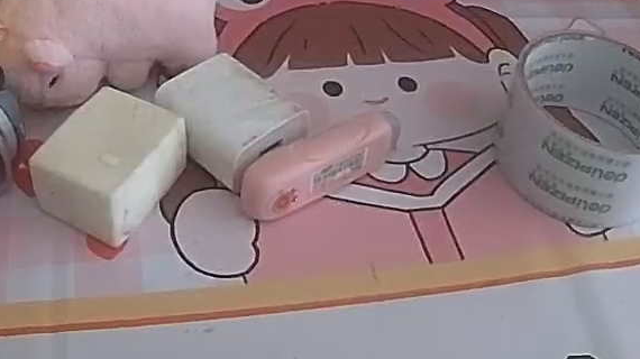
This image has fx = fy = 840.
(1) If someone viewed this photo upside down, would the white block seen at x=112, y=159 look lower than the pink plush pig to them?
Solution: no
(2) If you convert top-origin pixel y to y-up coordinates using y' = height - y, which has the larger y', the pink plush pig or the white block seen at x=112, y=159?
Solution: the pink plush pig
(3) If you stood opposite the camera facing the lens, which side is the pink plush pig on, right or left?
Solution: right
